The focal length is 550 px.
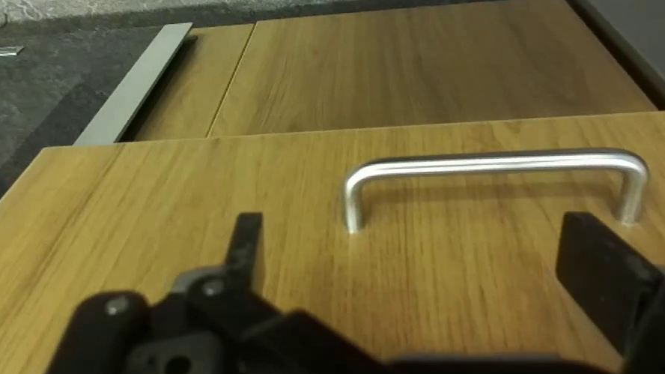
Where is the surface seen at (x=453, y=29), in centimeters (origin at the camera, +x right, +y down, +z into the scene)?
(16.0, -20.9, 73.2)

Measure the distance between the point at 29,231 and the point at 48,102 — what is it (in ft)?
1.623

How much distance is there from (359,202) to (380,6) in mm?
782

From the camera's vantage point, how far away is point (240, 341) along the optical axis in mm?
97

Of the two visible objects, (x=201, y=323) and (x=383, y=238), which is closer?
(x=201, y=323)

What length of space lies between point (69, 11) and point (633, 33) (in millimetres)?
906

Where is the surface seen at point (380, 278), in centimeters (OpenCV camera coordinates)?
(1.7, 3.3, 20.2)

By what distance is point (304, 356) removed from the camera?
0.089 meters

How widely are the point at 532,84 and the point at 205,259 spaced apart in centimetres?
48.3

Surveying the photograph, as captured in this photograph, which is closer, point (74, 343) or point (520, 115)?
point (74, 343)

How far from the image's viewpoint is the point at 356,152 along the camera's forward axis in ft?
0.877

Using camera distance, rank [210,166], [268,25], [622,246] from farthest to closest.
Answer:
1. [268,25]
2. [210,166]
3. [622,246]

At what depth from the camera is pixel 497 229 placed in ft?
0.709

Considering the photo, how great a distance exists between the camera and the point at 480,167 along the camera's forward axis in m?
0.202

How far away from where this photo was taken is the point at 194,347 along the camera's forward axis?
11.5 centimetres

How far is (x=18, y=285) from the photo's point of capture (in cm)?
21.8

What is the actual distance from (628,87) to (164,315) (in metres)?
0.576

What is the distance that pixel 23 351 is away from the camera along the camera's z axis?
19.1 centimetres

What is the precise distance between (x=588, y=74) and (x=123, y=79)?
553 mm

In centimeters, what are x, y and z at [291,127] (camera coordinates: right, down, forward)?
(-4.4, -6.4, 58.9)

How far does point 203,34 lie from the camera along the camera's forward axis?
0.861m

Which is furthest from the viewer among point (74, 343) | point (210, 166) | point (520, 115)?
point (520, 115)
